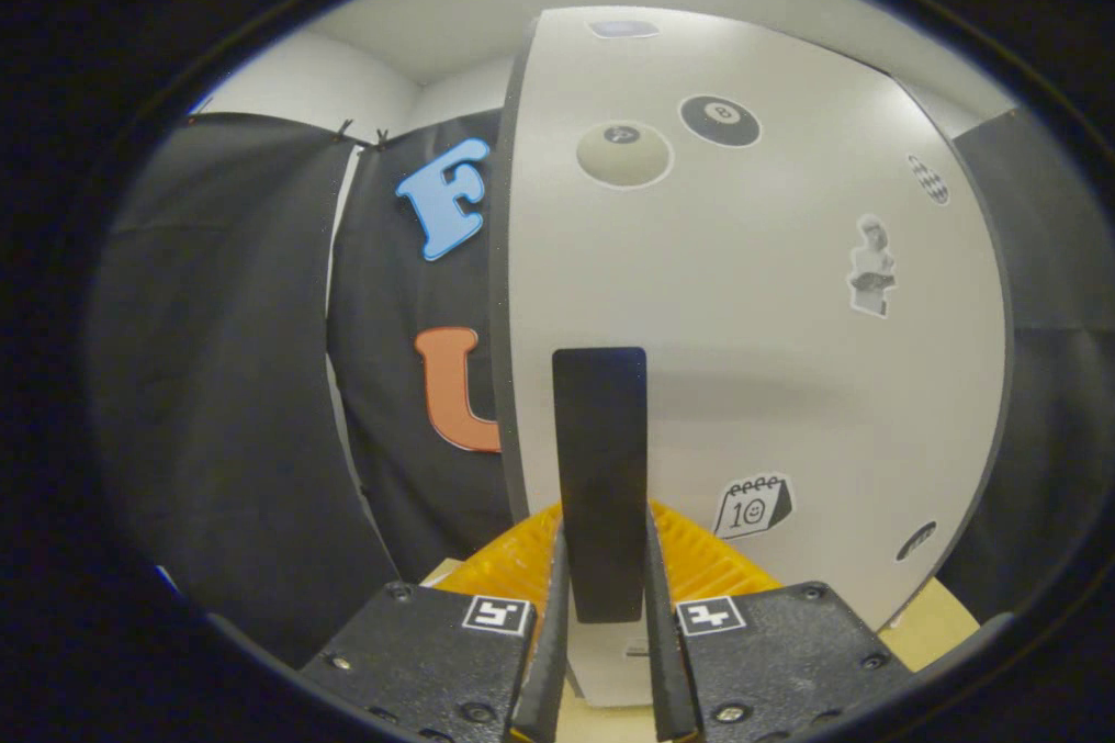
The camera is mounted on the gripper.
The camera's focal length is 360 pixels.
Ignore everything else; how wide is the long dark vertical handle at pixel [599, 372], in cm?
3.3 cm.
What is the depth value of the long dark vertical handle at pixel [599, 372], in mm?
130 mm.
